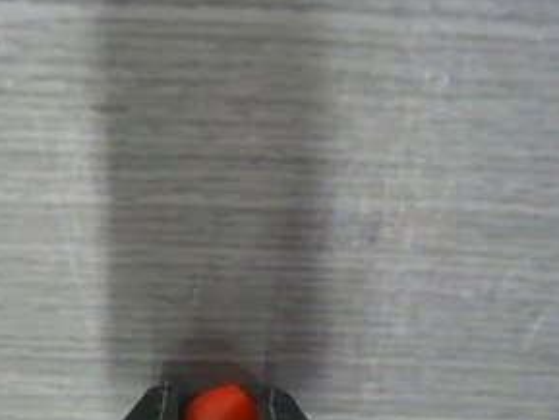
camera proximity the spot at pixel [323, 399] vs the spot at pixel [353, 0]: The spot at pixel [353, 0].
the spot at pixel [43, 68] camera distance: 12.1 cm.
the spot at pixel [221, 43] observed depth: 12.1 cm.
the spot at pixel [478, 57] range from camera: 12.4 cm.
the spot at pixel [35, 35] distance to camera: 11.9 cm.
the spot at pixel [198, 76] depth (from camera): 12.3 cm.
